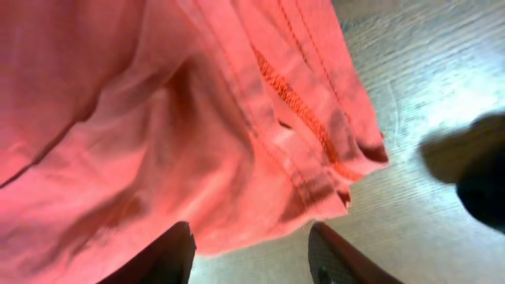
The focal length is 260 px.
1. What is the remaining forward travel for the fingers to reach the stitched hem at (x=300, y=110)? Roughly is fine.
roughly 5 cm
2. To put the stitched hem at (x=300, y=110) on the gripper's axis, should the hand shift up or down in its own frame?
up
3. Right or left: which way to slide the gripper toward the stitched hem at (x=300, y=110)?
right
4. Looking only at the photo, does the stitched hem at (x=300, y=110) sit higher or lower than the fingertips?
higher
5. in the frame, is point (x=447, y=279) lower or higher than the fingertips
lower
